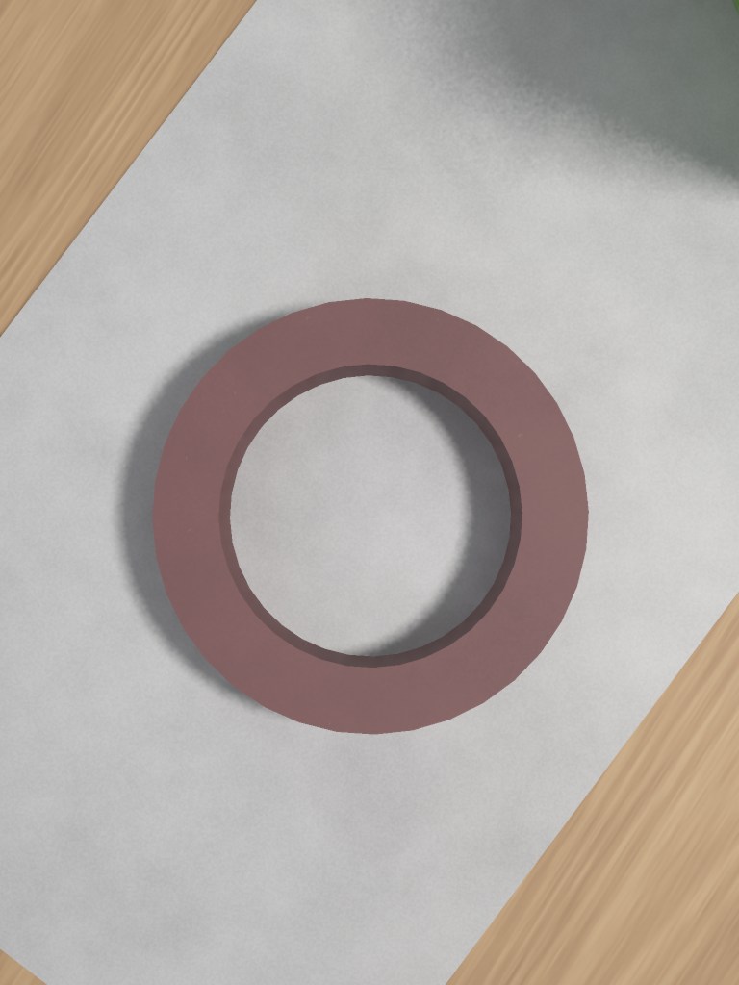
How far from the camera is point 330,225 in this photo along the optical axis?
0.323 m

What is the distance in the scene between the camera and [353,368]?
305 mm

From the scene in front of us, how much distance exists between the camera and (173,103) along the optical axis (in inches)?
12.81

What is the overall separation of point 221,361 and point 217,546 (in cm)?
4.7

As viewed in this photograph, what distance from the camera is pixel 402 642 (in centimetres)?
32.1

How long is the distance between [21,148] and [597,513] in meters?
0.186

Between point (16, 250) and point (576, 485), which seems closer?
point (576, 485)

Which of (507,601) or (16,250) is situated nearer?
(507,601)

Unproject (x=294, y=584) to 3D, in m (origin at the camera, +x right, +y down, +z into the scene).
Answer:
(-0.020, 0.025, 0.321)

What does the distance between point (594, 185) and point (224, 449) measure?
124mm

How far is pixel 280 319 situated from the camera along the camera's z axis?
298 mm

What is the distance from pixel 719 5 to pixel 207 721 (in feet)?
0.786

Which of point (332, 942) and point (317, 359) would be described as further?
point (332, 942)

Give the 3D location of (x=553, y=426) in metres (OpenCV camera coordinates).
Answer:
(0.046, -0.017, 0.298)

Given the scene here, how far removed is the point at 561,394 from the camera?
0.322 m

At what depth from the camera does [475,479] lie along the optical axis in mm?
322

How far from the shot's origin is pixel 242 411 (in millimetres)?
298

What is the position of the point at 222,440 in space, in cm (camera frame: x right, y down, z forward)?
(-3.7, -1.3, 29.8)

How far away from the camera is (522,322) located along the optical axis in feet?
1.058

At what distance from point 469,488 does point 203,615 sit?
7.9cm

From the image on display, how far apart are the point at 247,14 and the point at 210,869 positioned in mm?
232
